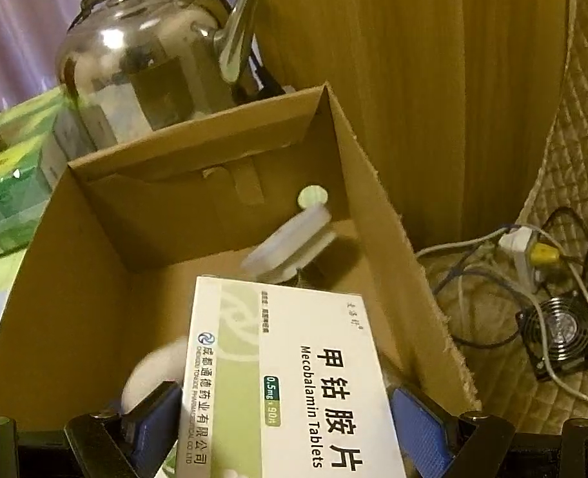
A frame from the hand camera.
Please verify whether the lens is less than 9 inches from the white-and-green Mecobalamin tablet carton at [289, 398]. Reply YES or NO. YES
Please verify whether the lens is less than 6 inches from the open brown cardboard box at [62, 295]. Reply YES or NO. NO
Please verify whether the lens is less than 40 inches from the spot at pixel [505, 254]. Reply YES or NO. YES
Please verify whether the lens is less than 11 inches from the spot at pixel [492, 389]. Reply YES or NO. NO
Please verify whether the lens is less than 3 inches from the spot at pixel [383, 475]. Reply YES or NO. NO
Please verify whether the lens is less than 30 inches from the spot at pixel [267, 7]. Reply YES or NO. YES
Which has the lower depth value, the spot at pixel [553, 158] or the spot at pixel [87, 364]? the spot at pixel [87, 364]
